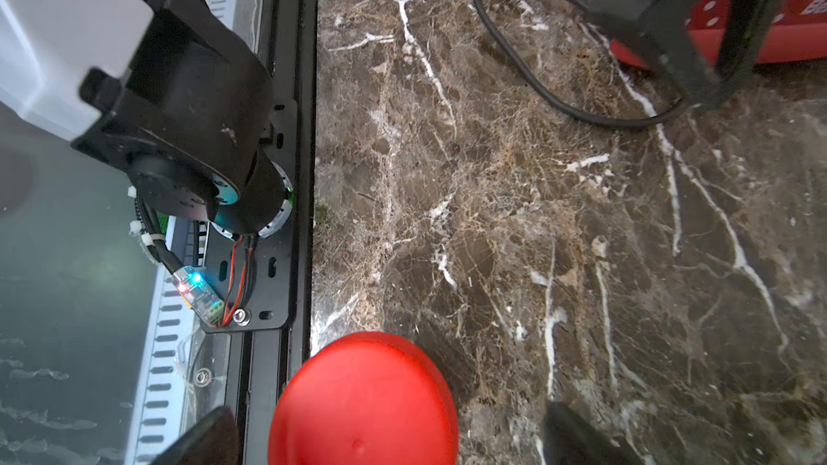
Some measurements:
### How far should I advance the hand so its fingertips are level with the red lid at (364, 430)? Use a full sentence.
For the fingertips to be even with the red lid at (364, 430), the arm must advance 5 mm.

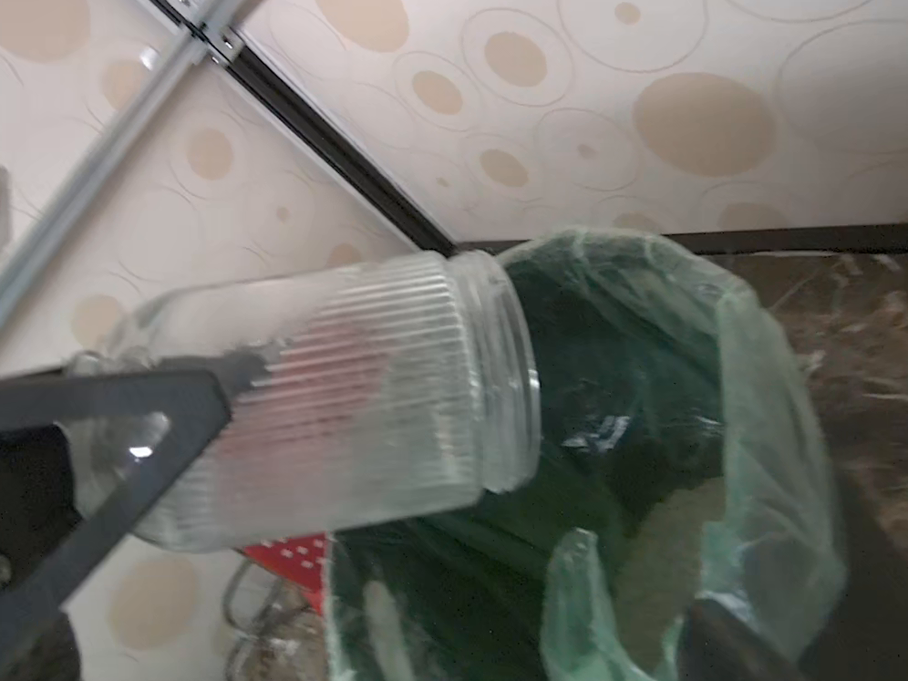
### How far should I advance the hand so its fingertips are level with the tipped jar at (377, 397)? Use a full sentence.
For the fingertips to be even with the tipped jar at (377, 397), the arm must advance 78 mm.

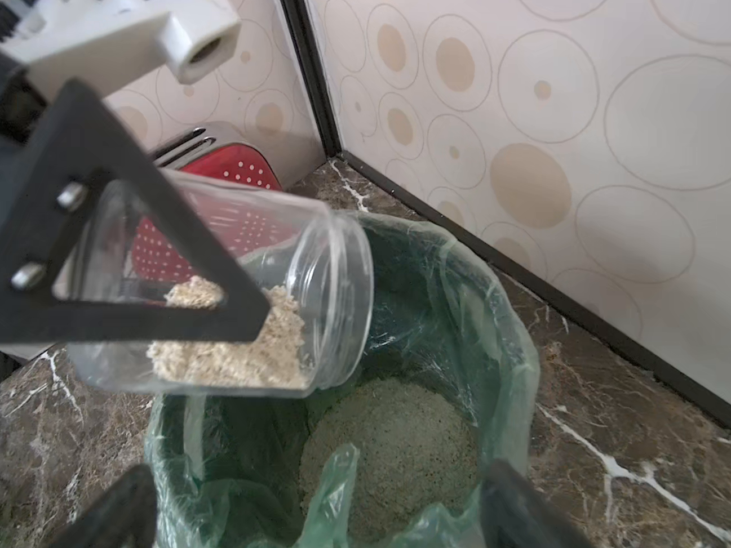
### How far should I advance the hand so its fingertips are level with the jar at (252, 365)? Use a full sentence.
For the fingertips to be even with the jar at (252, 365), the arm must advance 51 mm.

